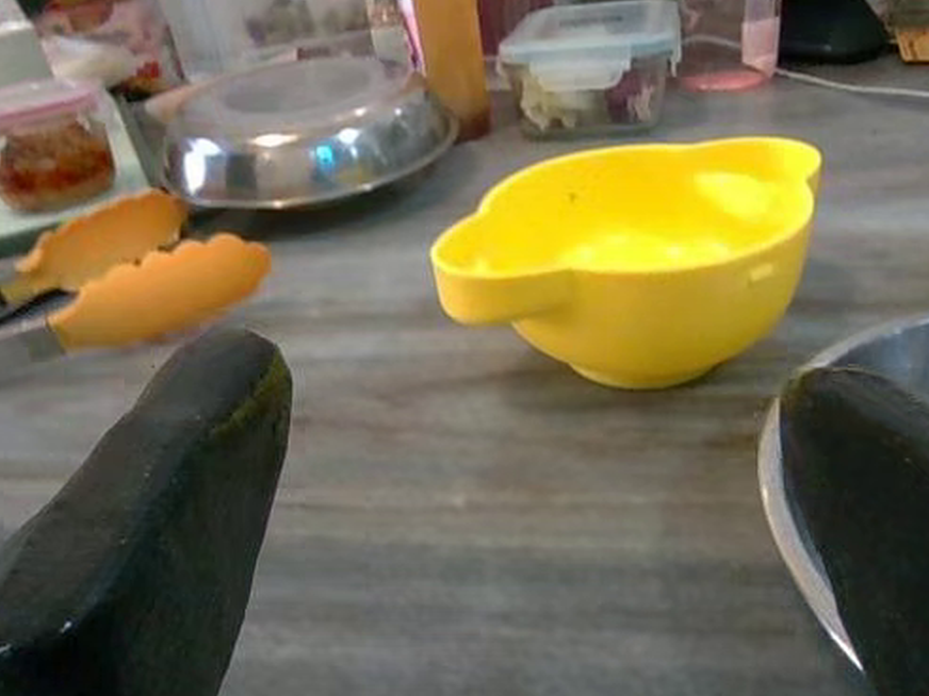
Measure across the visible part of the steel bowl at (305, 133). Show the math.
Physical size ≈ 16.6 cm
Opposite edges: (164, 147), (455, 119)
Size in pixels = √((455 − 164)² + (147 − 119)²) = 292 px
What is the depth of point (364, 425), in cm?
25.5
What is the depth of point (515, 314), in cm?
21.9
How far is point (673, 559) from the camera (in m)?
0.192
